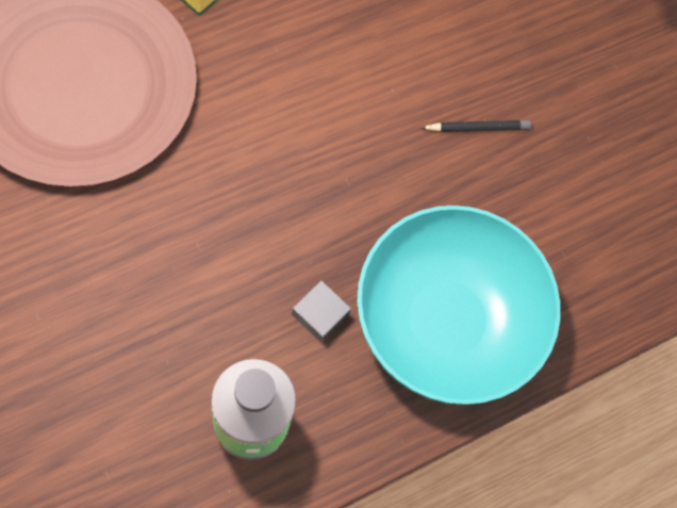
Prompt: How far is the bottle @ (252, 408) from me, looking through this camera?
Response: I'd say 774 mm.

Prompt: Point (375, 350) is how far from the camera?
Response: Approximately 882 mm.

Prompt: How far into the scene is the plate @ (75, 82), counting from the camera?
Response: That's 992 mm.

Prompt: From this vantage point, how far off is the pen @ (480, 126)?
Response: Around 1012 mm.

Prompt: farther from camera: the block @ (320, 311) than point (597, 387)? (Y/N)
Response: N.

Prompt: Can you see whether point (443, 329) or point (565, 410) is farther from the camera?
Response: Point (565, 410), I'd say.

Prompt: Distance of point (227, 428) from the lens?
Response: Close to 807 mm.

